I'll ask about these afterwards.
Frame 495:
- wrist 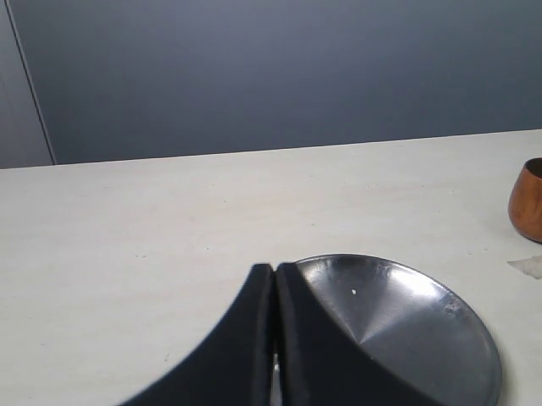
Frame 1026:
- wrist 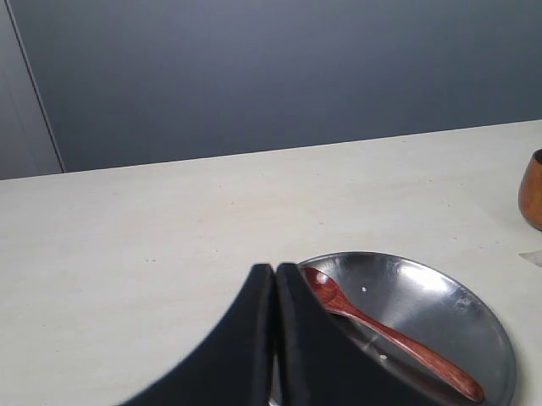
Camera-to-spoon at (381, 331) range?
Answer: 32.9 cm
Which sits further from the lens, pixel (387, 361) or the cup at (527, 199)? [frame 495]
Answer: the cup at (527, 199)
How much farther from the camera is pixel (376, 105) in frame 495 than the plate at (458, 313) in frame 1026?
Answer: 55.6 cm
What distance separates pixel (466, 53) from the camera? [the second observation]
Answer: 85.7 cm
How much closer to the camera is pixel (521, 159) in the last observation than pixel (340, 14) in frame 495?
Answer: 18.5 cm
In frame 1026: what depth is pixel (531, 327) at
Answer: 34.5 cm
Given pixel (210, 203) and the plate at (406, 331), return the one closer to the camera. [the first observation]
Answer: the plate at (406, 331)
